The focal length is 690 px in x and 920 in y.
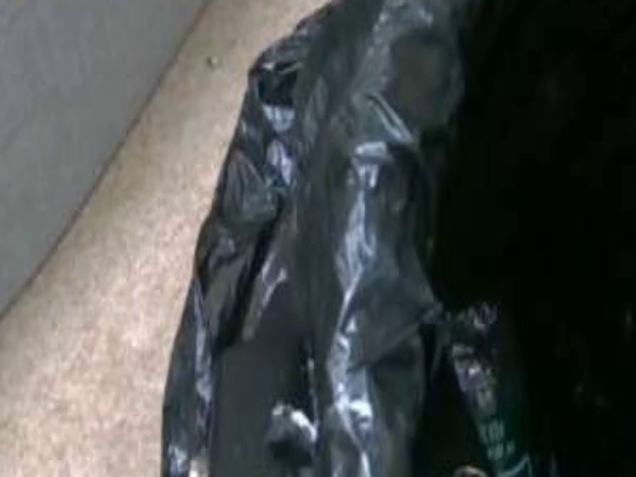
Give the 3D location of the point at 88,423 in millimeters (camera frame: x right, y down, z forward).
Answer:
(-161, 98, 466)

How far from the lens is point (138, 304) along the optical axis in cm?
51.6

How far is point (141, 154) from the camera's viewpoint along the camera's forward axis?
60.0cm

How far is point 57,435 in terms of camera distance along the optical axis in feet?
1.517

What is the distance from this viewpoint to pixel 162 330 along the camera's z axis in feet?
1.648

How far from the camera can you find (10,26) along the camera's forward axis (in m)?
0.445

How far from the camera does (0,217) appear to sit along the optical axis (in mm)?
486

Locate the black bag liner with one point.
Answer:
(342,293)

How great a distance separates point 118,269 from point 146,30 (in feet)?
0.529

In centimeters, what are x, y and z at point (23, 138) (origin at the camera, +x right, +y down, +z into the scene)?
(-21.2, -5.5, 48.6)

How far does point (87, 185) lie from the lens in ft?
1.868

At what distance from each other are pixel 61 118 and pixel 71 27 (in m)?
0.051

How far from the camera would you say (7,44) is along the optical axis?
44.8 cm
